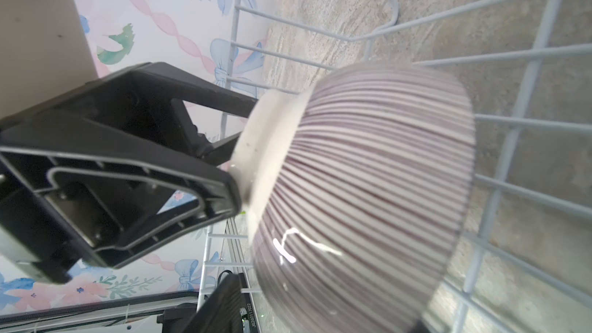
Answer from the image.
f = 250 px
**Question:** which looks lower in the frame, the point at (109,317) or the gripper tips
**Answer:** the point at (109,317)

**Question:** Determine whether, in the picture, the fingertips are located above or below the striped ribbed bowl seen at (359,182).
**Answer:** below

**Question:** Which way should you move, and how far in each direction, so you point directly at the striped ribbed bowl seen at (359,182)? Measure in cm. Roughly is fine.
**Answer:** right: 1, then up: 6

